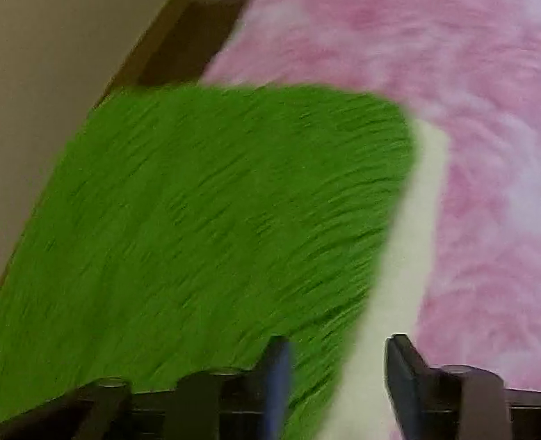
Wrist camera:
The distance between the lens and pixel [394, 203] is 10.3 in.
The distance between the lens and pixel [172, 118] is 12.6 in.
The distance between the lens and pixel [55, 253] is 11.6 in.
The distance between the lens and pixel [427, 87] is 14.5 in.
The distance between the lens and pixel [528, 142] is 12.3 in.
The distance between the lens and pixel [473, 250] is 11.4 in.
